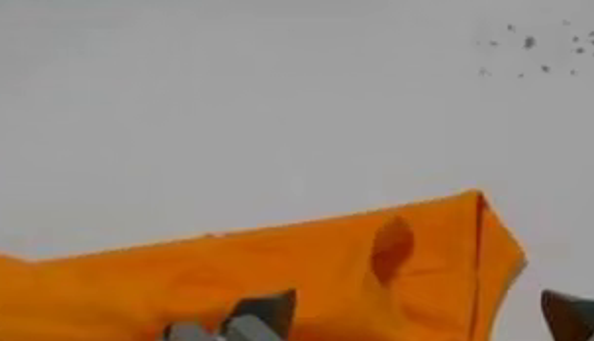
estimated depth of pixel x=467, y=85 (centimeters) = 47.5
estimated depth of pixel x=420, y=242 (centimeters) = 35.5
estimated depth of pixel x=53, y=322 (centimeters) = 36.1
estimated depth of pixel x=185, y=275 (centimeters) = 36.8
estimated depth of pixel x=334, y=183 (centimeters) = 41.5
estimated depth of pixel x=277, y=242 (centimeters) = 37.3
